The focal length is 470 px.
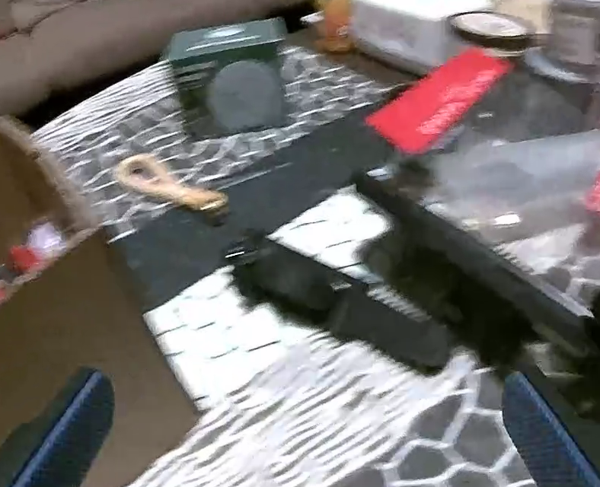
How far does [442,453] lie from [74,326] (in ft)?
0.628

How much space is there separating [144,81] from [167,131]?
134mm

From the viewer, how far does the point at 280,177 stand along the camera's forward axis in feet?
1.387

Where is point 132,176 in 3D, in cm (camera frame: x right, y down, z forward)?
(-16.9, -6.8, 45.2)

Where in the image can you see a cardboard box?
[21, 262]

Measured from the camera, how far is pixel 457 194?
0.339 metres

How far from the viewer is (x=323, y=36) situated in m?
0.650

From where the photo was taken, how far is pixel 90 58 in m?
0.975

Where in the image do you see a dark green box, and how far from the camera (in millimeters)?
(231, 80), 447 millimeters

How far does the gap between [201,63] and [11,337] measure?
1.172ft

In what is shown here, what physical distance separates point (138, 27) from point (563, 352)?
1.110 metres

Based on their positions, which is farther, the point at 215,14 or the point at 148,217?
the point at 215,14

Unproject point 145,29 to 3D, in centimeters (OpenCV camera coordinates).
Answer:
(-37.8, -51.8, 101.7)

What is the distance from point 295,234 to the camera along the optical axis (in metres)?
0.367

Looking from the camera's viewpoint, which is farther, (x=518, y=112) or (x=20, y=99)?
(x=20, y=99)

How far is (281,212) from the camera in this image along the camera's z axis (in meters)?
0.388

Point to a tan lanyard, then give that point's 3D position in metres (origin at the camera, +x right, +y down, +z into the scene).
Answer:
(170,183), at (-0.121, -0.056, 0.425)

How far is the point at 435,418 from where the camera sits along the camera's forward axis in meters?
0.243

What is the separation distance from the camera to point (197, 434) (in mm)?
250

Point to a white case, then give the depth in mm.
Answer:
(417, 19), 516 mm

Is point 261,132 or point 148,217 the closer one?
point 148,217
